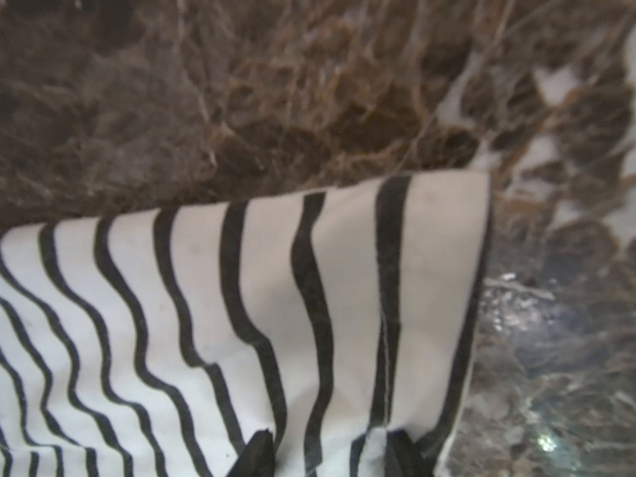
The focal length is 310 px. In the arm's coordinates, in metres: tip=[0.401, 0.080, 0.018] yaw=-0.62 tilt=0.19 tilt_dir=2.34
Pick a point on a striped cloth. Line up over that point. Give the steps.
Striped cloth: pixel (100, 348)
Going straight down, the gripper lands at: (331, 441)
Offset right in the picture ≈ -0.075 m
Offset up in the picture ≈ 0.024 m
Picture right, in the arm's axes = (cos(yaw), sin(yaw)) = (cos(-0.62), sin(-0.62)) = (0.814, -0.581)
Picture up, in the arm's axes = (-sin(yaw), cos(yaw)) = (0.581, 0.814)
Move = offset right * picture right + offset up * picture up = -0.075 * (0.814, -0.581) + 0.024 * (0.581, 0.814) = (-0.047, 0.063) m
New position = tip + move = (0.401, 0.080) + (-0.047, 0.063) = (0.354, 0.143) m
Length of the move = sqrt((-0.047)^2 + 0.063^2) = 0.079 m
Lined up already (within 0.02 m)? 0.079 >= 0.02, so no
